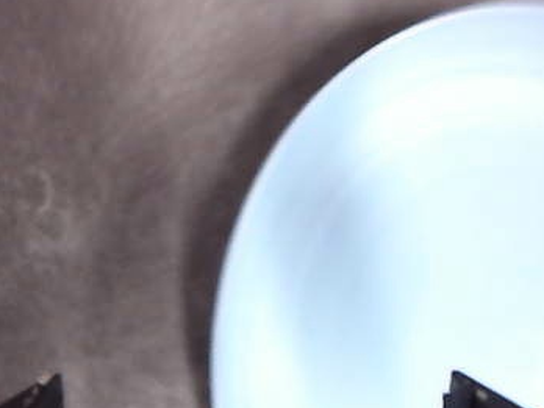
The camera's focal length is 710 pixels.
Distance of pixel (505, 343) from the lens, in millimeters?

210 mm.

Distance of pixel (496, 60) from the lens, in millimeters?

214 mm.

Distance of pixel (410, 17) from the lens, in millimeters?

228 mm.

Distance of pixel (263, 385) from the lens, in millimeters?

185 mm.

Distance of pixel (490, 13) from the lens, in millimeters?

204 mm.

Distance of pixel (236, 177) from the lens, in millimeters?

202 mm.

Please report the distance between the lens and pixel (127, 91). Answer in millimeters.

198 mm.

